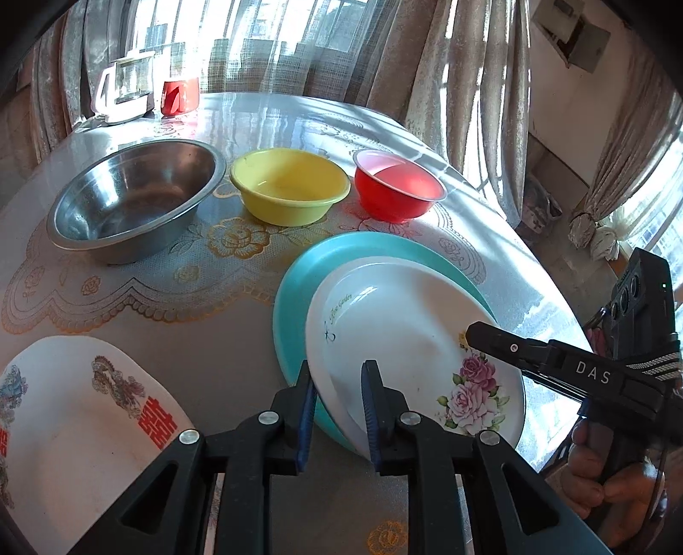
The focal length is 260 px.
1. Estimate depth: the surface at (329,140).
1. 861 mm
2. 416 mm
2
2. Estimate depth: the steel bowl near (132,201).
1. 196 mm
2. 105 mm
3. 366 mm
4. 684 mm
1
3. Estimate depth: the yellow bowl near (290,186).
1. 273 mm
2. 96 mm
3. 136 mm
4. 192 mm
1
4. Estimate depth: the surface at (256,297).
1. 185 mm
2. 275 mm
1
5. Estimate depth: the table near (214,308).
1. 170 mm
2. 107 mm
1
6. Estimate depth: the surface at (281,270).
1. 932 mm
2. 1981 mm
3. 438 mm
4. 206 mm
4
